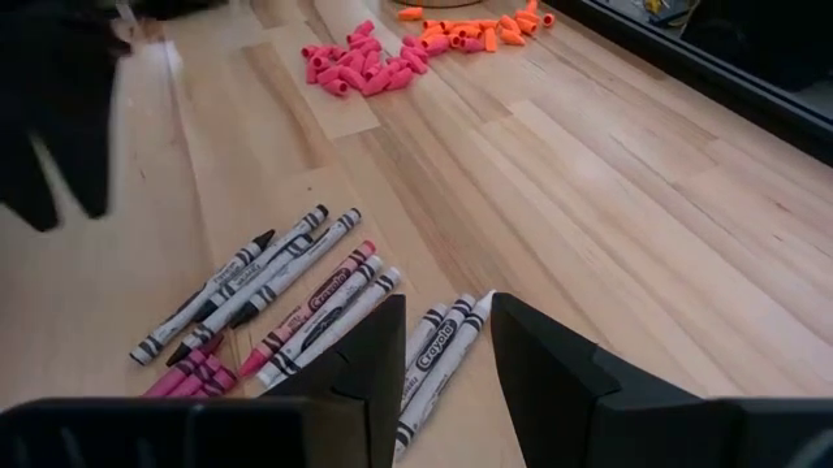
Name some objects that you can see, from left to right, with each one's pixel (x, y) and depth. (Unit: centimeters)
- white crayon: [152, 345], 19.5 cm
- pink crayon: [177, 373], 18.4 cm
- pink crayon: [203, 373], 18.4 cm
- white crayon: [275, 286], 21.3 cm
- pink crayon: [276, 338], 19.6 cm
- white crayon: [310, 221], 24.4 cm
- pink crayon: [332, 73], 34.6 cm
- white crayon: [333, 308], 20.5 cm
- pink crayon: [337, 87], 33.4 cm
- pink crayon: [352, 77], 34.2 cm
- pink crayon: [400, 79], 34.2 cm
- white crayon: [426, 398], 17.8 cm
- white crayon: [426, 359], 18.8 cm
- white crayon: [431, 320], 20.2 cm
- pink crayon: [440, 44], 38.0 cm
- pink crayon: [469, 44], 38.0 cm

